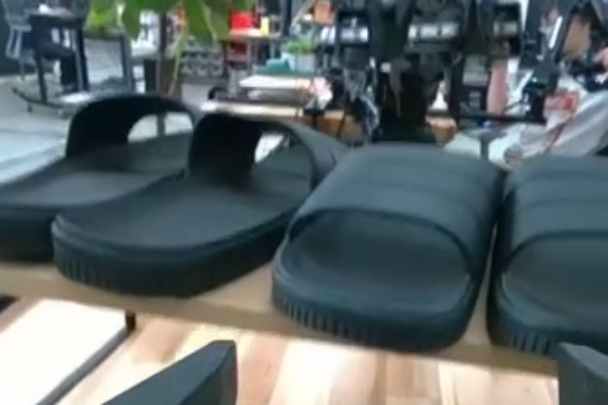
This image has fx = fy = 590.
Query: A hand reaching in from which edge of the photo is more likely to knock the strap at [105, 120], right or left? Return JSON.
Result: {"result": "left"}
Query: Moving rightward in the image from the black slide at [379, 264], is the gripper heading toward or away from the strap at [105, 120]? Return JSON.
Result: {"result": "away from"}
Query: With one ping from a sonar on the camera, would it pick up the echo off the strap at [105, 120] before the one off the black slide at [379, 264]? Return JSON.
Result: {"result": "no"}
